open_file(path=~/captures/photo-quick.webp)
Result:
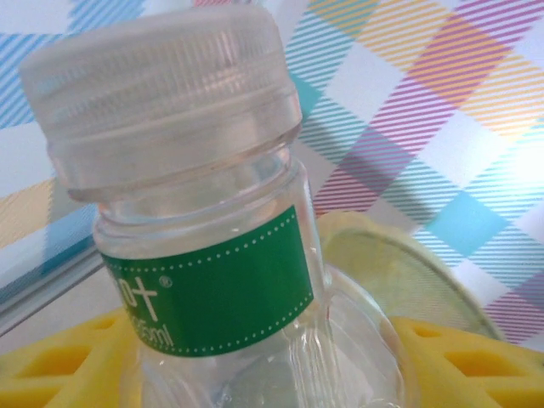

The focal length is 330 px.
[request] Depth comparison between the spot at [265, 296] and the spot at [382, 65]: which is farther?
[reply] the spot at [382, 65]
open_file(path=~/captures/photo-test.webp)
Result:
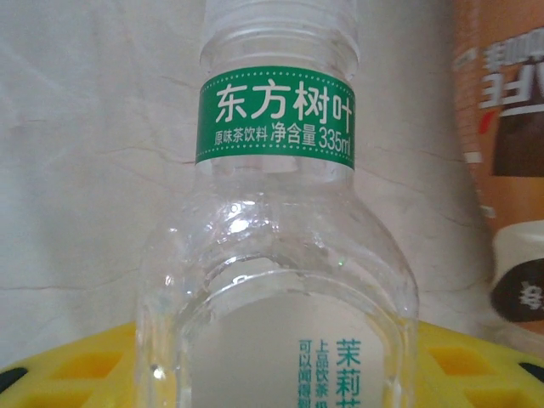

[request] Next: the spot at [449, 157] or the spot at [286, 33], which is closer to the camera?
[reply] the spot at [286, 33]
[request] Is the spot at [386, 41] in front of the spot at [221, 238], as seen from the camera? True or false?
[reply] false
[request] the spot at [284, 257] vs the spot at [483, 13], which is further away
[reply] the spot at [483, 13]
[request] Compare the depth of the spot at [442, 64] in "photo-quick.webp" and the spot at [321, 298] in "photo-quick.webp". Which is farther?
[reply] the spot at [442, 64] in "photo-quick.webp"
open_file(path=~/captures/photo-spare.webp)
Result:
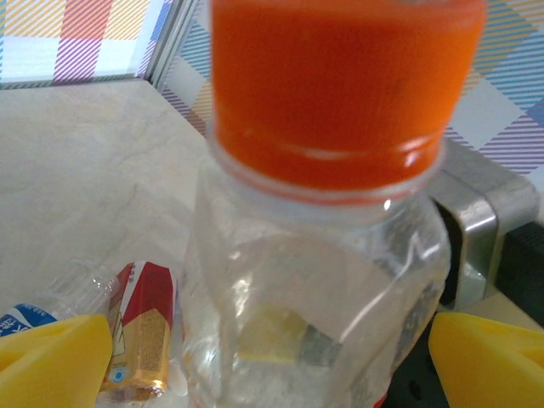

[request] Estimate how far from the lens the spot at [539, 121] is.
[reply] about 487mm
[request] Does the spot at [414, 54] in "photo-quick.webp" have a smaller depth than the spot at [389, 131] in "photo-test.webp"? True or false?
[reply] false
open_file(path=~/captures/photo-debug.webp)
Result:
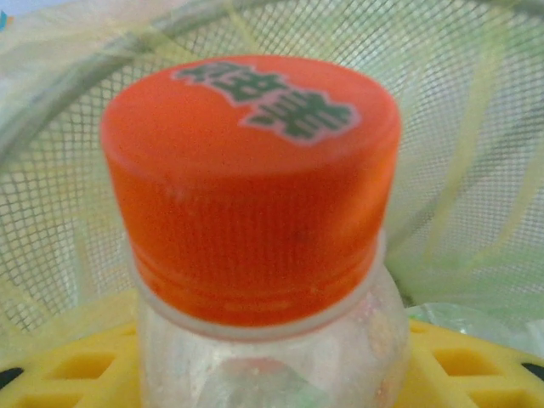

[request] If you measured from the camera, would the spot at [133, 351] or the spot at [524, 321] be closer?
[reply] the spot at [133, 351]
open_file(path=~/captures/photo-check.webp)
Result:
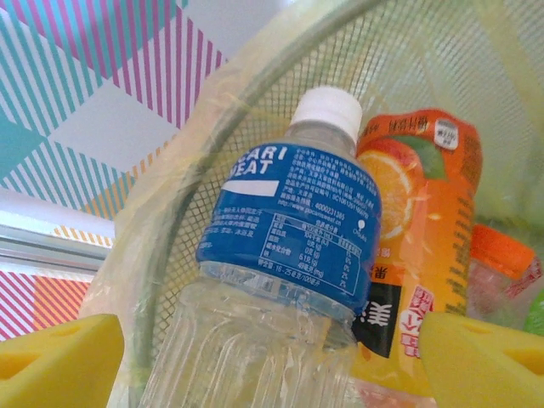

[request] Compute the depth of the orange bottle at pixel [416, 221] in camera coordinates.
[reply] about 138mm
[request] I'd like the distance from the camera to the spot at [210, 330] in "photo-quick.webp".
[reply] about 65mm
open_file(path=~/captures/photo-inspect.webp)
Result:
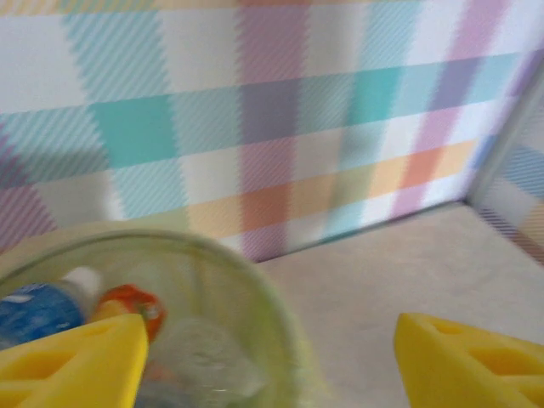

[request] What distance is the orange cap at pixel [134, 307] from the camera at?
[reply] about 304mm
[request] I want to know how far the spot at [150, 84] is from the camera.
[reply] about 375mm
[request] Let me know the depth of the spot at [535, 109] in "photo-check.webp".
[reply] about 166mm
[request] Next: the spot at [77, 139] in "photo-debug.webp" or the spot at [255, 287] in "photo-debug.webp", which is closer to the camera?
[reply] the spot at [255, 287] in "photo-debug.webp"
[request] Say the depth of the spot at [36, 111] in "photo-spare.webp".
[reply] about 536mm
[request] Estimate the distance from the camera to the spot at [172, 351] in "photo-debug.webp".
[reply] about 65mm
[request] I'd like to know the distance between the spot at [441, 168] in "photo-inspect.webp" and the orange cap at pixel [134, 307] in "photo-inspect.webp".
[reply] about 675mm
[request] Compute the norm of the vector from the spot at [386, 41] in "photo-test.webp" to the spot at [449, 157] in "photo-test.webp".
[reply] about 50mm
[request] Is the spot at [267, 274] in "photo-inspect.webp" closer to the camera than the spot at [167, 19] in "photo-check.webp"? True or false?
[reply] false
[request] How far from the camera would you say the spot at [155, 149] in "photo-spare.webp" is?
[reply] about 639mm
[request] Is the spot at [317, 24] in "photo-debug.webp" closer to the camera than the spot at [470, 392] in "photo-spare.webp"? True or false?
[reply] false
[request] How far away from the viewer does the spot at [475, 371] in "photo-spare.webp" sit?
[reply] about 74mm
